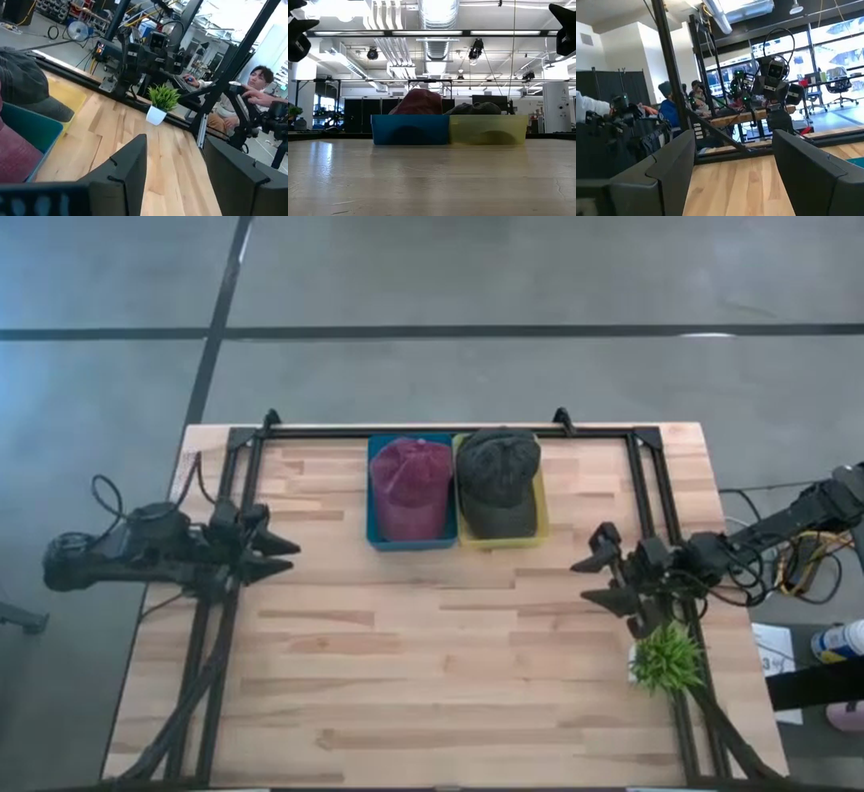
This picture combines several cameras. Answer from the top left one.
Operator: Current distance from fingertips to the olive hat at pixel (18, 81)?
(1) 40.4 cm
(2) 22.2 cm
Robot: (1)
